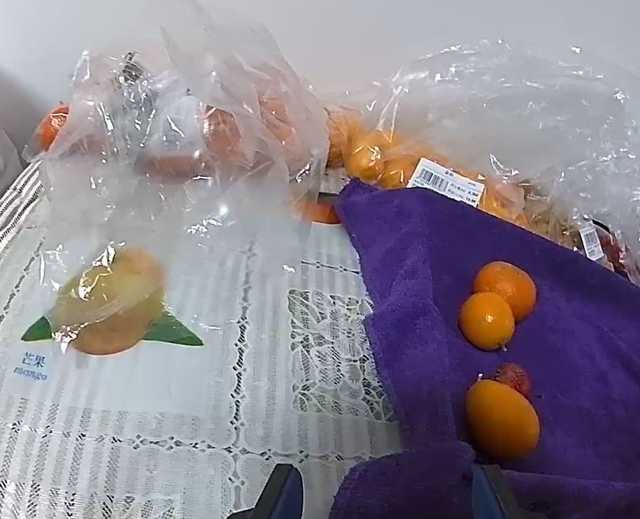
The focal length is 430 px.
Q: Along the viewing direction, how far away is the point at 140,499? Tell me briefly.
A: It's 13.0 centimeters away.
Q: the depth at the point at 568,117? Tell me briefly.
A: Somewhere near 36.5 centimeters.
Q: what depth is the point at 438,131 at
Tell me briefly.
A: I'd say 35.0 centimeters.
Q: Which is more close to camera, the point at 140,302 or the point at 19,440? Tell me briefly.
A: The point at 19,440 is in front.
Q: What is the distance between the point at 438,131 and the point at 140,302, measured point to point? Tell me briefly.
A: The distance is about 27.3 centimeters.
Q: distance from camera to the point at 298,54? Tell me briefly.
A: Depth: 37.2 centimeters.
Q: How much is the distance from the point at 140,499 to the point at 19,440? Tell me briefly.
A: About 5.8 centimeters.
